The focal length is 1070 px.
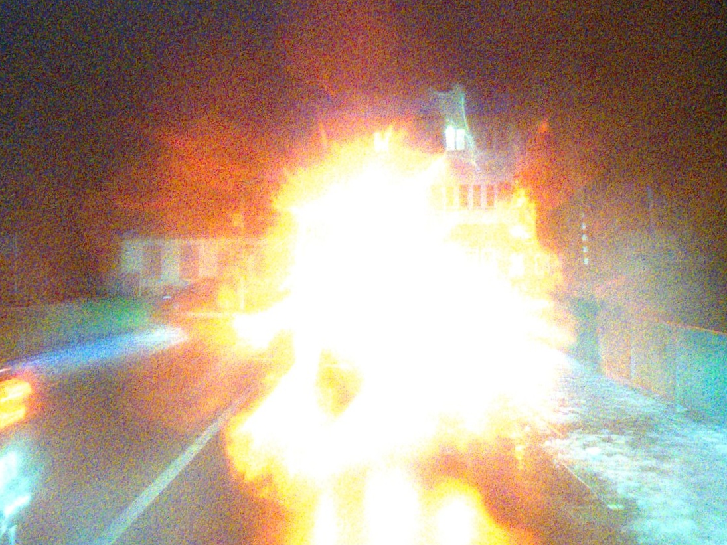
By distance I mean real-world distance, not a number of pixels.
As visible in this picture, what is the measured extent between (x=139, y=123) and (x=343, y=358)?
7138 cm

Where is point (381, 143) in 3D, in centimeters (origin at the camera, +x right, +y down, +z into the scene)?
(102, -709, 6171)

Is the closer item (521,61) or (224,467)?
(224,467)

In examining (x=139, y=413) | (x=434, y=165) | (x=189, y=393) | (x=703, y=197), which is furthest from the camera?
(x=434, y=165)

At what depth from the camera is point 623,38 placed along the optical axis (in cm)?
2241

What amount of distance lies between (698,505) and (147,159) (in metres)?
76.0

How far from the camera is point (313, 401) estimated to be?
10.7 metres

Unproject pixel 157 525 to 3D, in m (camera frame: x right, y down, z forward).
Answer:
(-1.31, 1.53, 6.84)

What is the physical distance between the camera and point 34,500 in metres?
6.17

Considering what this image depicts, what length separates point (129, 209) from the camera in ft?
258

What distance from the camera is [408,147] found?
201ft

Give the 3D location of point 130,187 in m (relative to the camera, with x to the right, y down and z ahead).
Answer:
(-17.12, -5.95, 79.41)

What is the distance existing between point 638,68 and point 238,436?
14933mm

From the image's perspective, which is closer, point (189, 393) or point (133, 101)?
point (189, 393)

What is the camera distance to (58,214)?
76773 millimetres

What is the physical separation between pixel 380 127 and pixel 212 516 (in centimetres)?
5574

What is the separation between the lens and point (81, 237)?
75591 millimetres

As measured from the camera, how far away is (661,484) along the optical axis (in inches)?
306

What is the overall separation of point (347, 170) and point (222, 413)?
165 ft

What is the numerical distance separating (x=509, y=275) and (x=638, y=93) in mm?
16836

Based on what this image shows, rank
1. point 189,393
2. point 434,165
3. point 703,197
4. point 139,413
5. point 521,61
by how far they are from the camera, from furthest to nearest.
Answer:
point 434,165, point 521,61, point 703,197, point 189,393, point 139,413

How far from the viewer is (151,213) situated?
3095 inches

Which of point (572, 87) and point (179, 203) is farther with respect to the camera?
point (179, 203)
